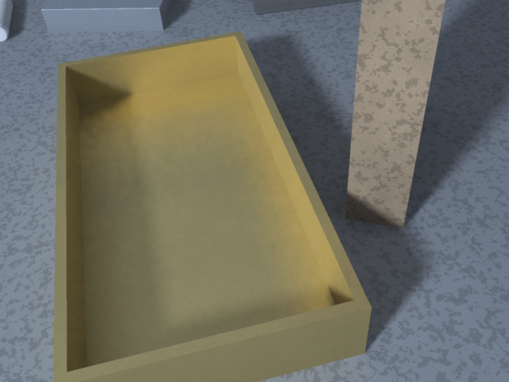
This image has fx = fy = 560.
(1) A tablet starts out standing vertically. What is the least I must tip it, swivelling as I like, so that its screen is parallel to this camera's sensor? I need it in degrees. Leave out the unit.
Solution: 44
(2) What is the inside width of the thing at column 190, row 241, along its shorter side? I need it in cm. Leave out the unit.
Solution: 12.1
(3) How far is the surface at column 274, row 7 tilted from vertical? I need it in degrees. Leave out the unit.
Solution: 0
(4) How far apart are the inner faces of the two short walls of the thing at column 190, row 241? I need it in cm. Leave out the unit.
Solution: 23.7
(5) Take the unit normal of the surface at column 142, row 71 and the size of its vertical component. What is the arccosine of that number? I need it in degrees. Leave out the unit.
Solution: 90
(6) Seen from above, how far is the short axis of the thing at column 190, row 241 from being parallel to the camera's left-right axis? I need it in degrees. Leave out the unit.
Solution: 10
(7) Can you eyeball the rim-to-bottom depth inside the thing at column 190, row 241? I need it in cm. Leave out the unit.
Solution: 3.3
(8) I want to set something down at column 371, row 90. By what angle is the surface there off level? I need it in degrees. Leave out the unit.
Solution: 90
